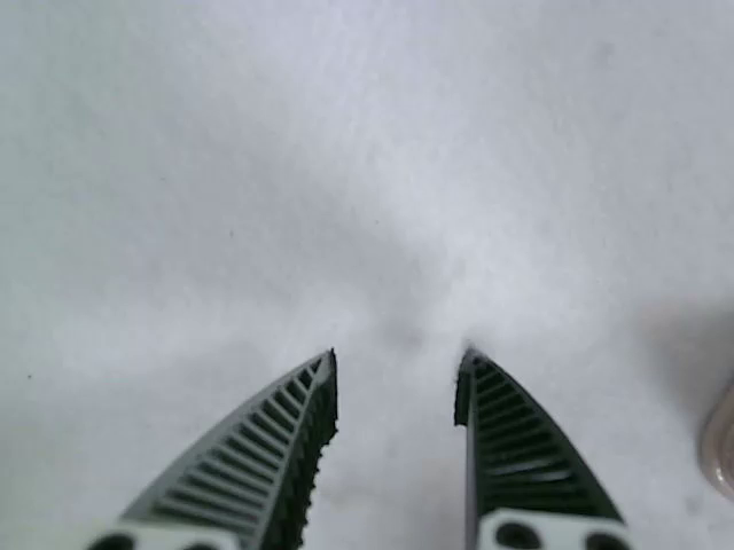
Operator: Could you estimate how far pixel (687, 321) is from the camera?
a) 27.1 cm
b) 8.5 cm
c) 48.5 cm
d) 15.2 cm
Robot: d)
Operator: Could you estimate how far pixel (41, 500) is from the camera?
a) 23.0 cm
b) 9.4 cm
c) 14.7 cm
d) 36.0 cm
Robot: c)
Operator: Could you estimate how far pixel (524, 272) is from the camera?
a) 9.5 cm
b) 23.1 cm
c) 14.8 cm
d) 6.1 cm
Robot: c)
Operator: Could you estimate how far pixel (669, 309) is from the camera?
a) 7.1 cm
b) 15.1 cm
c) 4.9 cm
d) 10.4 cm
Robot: b)
